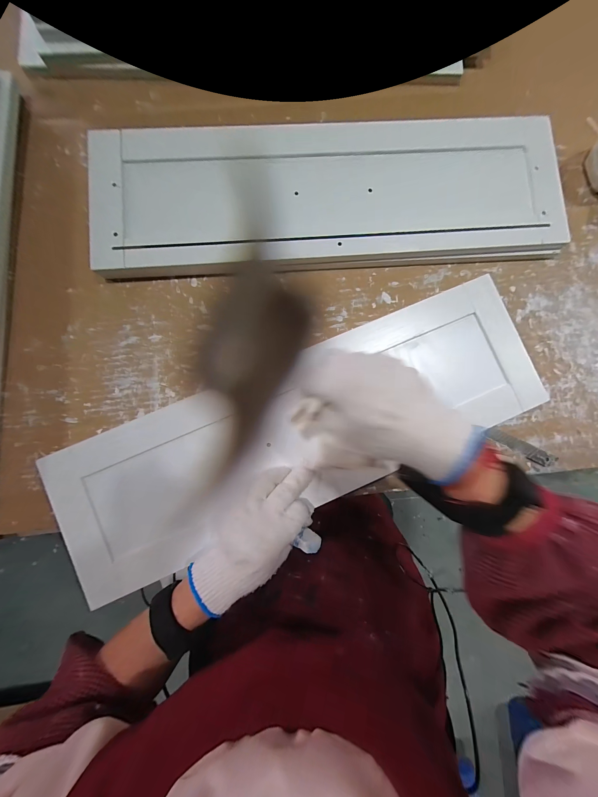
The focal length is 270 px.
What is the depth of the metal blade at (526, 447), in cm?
34.1
